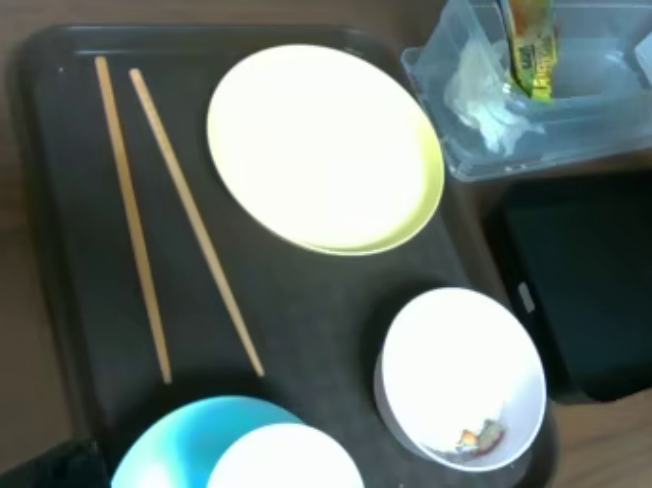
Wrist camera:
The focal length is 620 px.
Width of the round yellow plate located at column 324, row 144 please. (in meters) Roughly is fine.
~0.18m
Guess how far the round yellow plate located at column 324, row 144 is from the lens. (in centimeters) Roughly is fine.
~48cm
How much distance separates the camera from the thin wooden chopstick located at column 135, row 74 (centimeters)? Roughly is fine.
~44cm
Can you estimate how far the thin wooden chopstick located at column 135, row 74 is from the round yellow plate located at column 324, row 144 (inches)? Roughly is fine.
~6in
